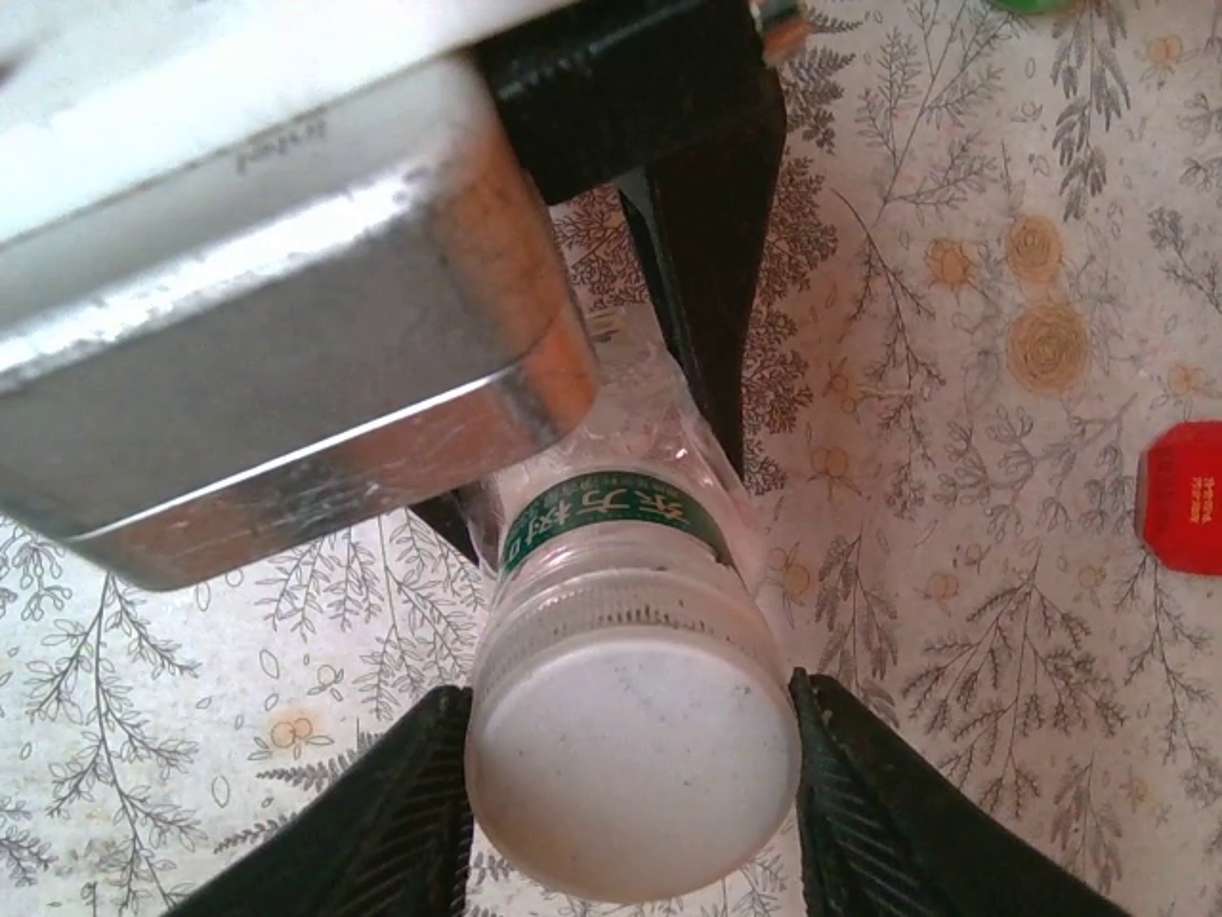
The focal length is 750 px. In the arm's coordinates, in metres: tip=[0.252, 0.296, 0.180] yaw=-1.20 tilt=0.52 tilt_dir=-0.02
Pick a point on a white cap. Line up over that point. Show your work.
White cap: at (634, 755)
Going straight down, the gripper lands at: (629, 714)
Gap right in the picture ~ -0.003 m
Gap up in the picture ~ 0.001 m
Picture right, in the arm's axes = (cos(yaw), sin(yaw)) = (cos(-1.20), sin(-1.20)) = (0.362, -0.932)
Picture up, in the arm's axes = (-sin(yaw), cos(yaw)) = (0.932, 0.362)
Move = gap right * picture right + gap up * picture up = -0.003 * (0.362, -0.932) + 0.001 * (0.932, 0.362) = (0.000, 0.003) m
Target = tip + move = (0.252, 0.296) + (0.000, 0.003) = (0.252, 0.299) m
Distance to move = sqrt(0.000**2 + 0.003**2) = 0.003 m
Lined up before moving (within 0.02 m)? 0.003 < 0.02, so yes
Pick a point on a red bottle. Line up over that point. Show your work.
Red bottle: at (1182, 497)
Going straight down, the gripper lands at: (629, 714)
Gap right in the picture ~ 0.253 m
Gap up in the picture ~ 0.018 m
Picture right, in the arm's axes = (cos(yaw), sin(yaw)) = (cos(-1.20), sin(-1.20)) = (0.362, -0.932)
Picture up, in the arm's axes = (-sin(yaw), cos(yaw)) = (0.932, 0.362)
Move = gap right * picture right + gap up * picture up = 0.253 * (0.362, -0.932) + 0.018 * (0.932, 0.362) = (0.108, -0.229) m
Target = tip + move = (0.252, 0.296) + (0.108, -0.229) = (0.360, 0.067) m
Distance to move = sqrt(0.108**2 + (-0.229)**2) = 0.253 m
Lined up before moving (within 0.02 m)? 0.253 >= 0.02, so no
